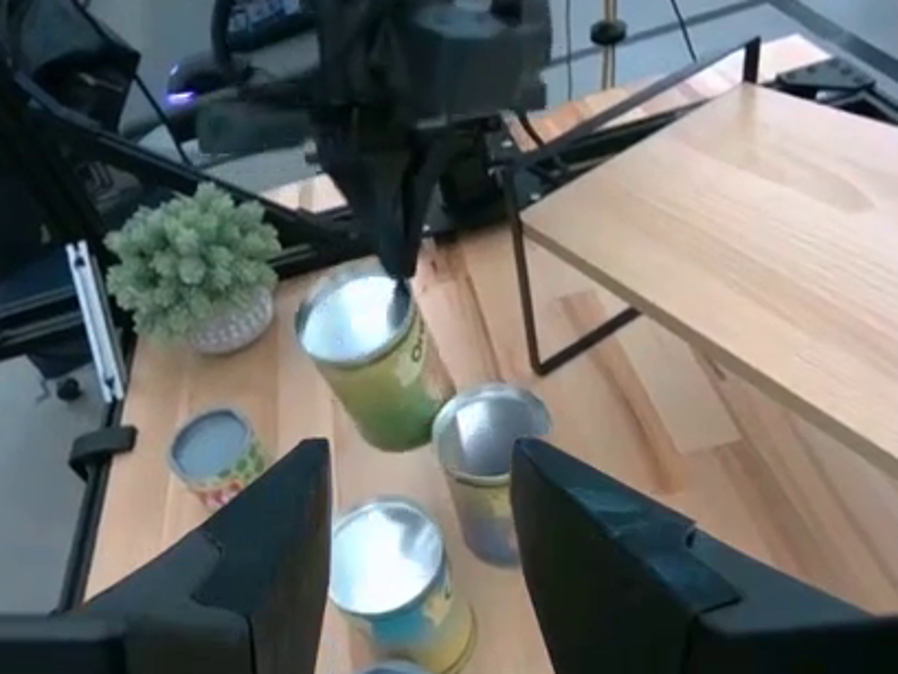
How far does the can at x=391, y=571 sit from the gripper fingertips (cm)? around 26.9 cm
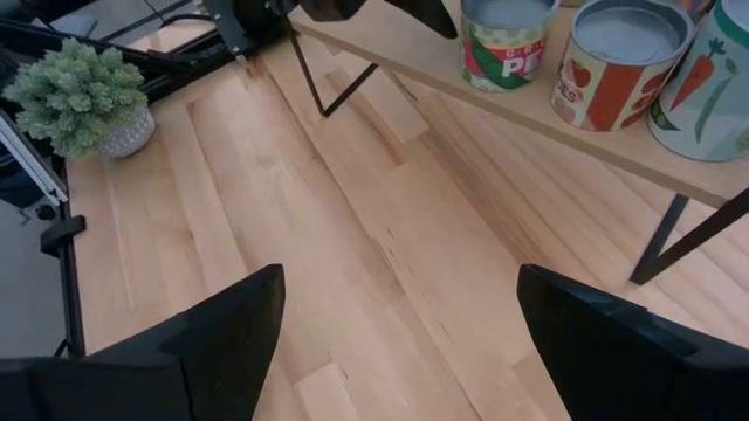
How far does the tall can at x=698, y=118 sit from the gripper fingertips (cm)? around 22.9 cm
